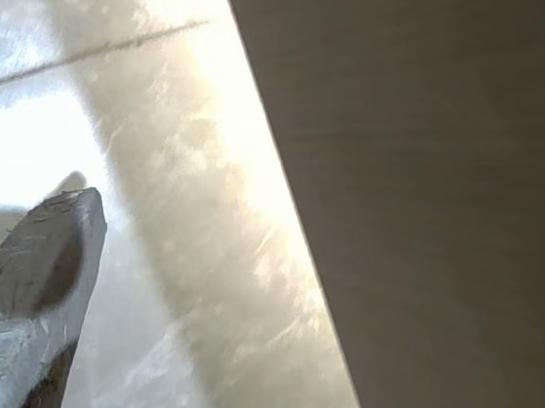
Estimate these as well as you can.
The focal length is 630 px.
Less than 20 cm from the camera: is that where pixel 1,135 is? no
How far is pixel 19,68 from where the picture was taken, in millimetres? roughly 477 mm
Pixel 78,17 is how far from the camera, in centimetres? roughly 49.3 cm
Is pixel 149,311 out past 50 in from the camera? no
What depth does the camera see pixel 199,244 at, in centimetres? roughly 54.3 cm
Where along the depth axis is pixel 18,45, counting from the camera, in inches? roughly 18.8 in
